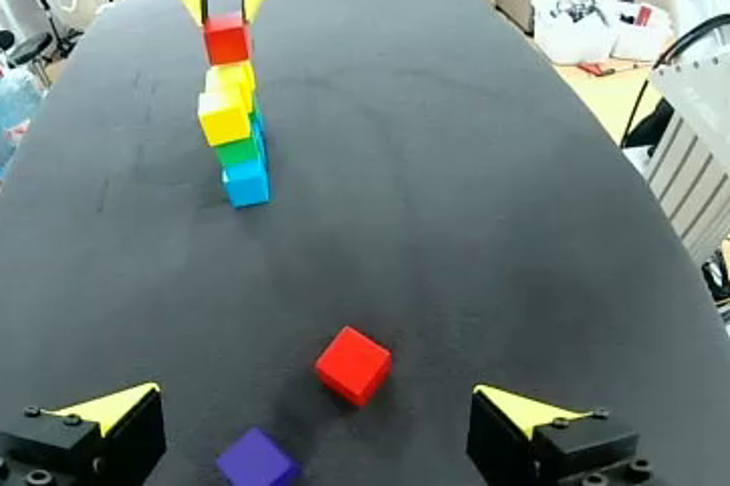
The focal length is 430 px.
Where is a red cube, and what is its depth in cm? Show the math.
Pixel: (355, 363)
Edges: (327, 348), (379, 383)
Apparent span = sqrt((379 - 327)**2 + (383 - 348)**2) = 63 px
Real span ~ 3.5 cm
Distance from the camera = focal length * real span / apparent span = 430 * 3.5 / 63 = 23.9 cm
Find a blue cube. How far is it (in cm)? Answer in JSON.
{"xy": [247, 188], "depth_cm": 32.7}
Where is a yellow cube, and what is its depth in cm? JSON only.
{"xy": [220, 107], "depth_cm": 28.1}
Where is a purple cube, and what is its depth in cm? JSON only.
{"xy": [257, 464], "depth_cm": 19.6}
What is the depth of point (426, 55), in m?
0.442
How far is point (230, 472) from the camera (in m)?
0.194
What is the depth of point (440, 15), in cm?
50.3
